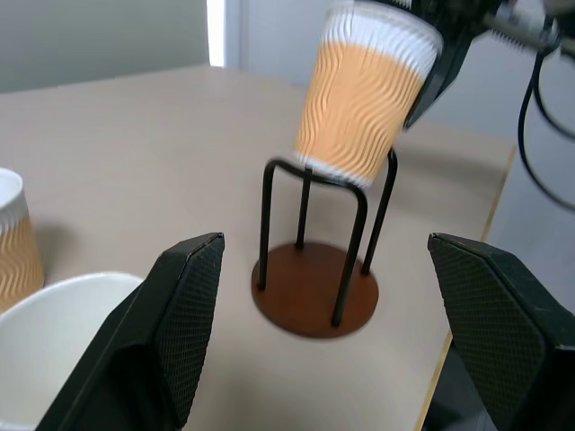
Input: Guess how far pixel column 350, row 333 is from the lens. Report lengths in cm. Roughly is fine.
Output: Around 25 centimeters.
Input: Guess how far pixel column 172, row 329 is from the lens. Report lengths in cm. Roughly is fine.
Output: Around 7 centimeters.
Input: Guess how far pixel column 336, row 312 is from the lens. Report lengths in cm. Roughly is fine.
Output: Around 24 centimeters.
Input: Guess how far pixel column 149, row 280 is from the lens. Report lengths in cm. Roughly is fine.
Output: Around 7 centimeters.
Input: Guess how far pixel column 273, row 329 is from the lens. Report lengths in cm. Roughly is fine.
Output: Around 25 centimeters.
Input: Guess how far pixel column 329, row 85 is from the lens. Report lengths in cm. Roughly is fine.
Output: Around 20 centimeters.
